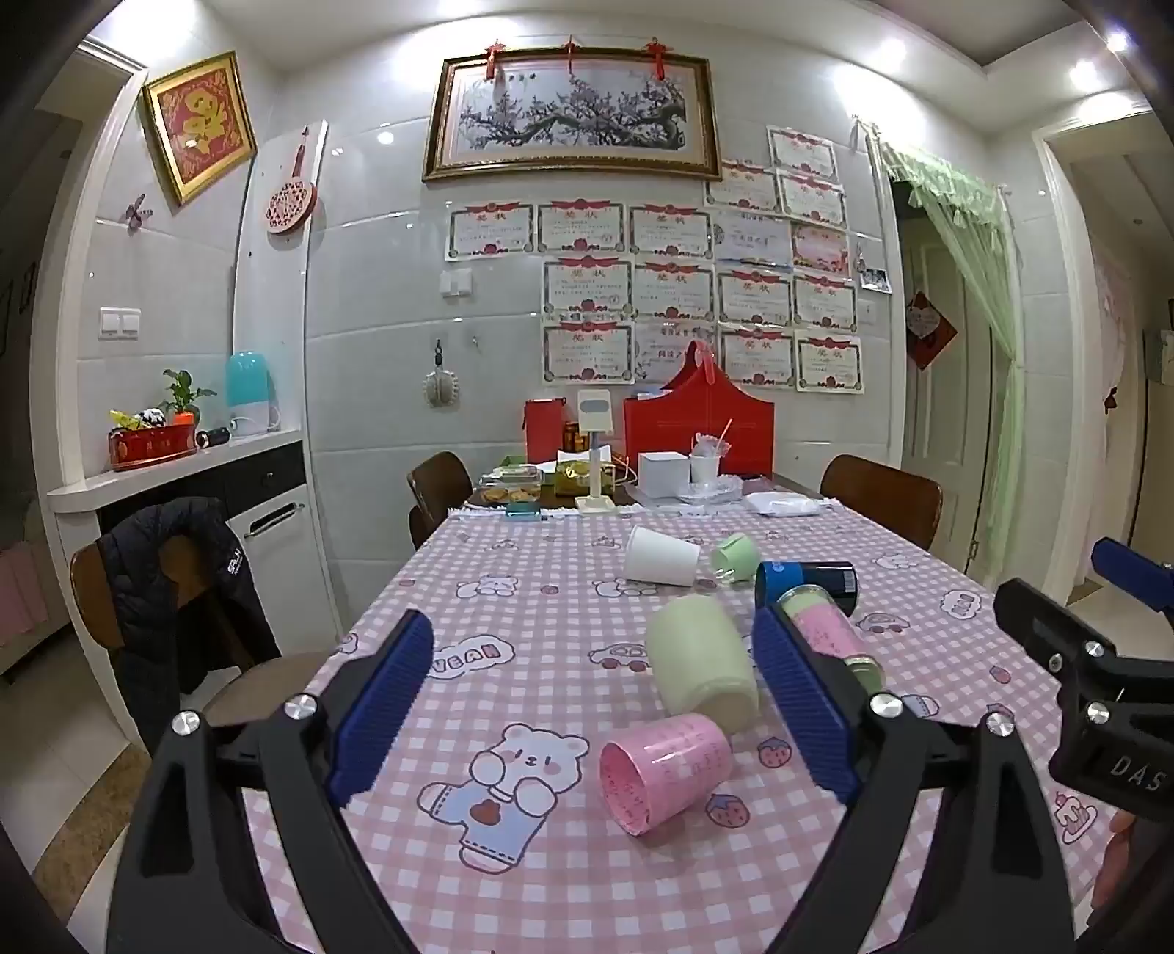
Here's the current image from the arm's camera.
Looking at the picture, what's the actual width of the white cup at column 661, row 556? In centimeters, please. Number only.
6.2
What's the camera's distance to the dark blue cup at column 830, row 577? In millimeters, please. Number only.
426
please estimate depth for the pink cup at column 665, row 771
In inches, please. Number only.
8.3
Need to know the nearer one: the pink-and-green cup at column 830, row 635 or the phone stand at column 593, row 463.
pink-and-green cup
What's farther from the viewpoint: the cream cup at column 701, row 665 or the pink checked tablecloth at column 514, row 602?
pink checked tablecloth
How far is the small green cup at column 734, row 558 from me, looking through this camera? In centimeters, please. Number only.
53.9
